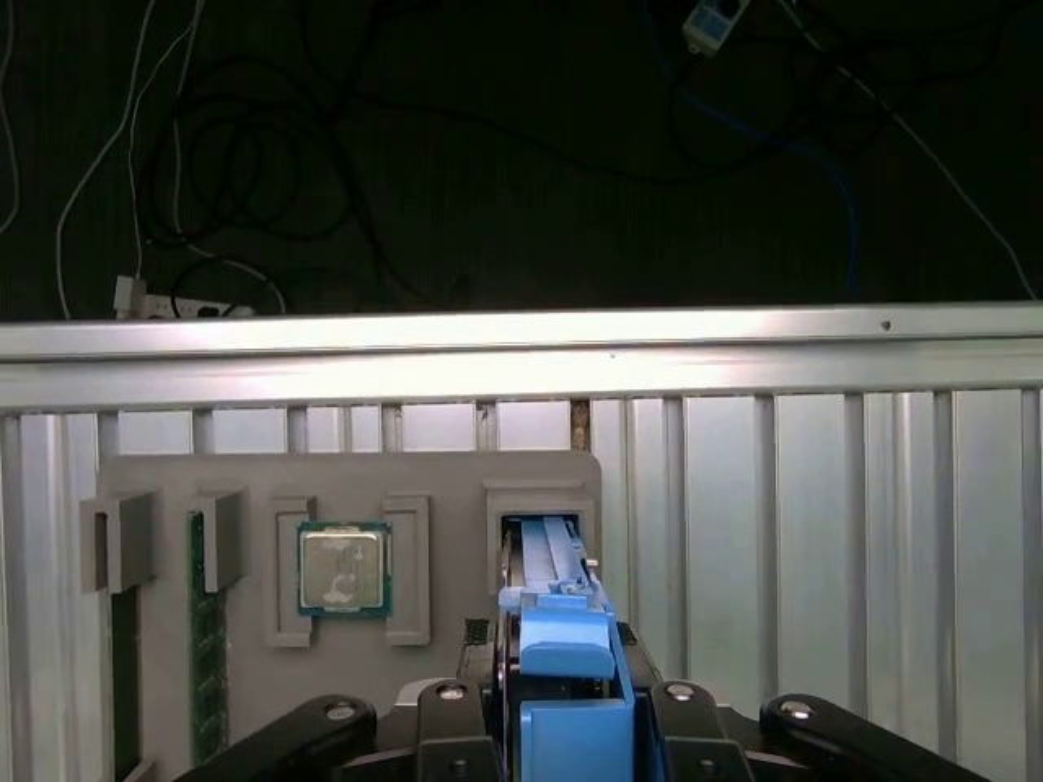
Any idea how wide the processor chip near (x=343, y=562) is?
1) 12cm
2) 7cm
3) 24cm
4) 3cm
4) 3cm
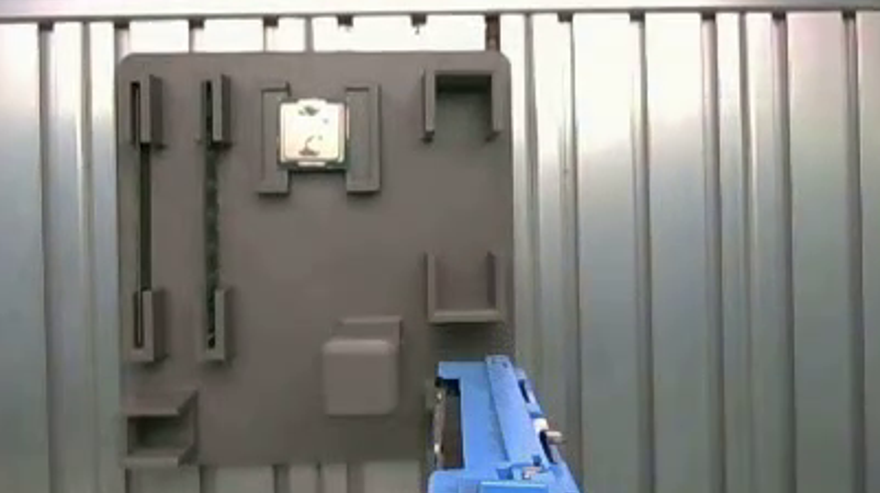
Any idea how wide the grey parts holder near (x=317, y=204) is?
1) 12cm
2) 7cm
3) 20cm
3) 20cm
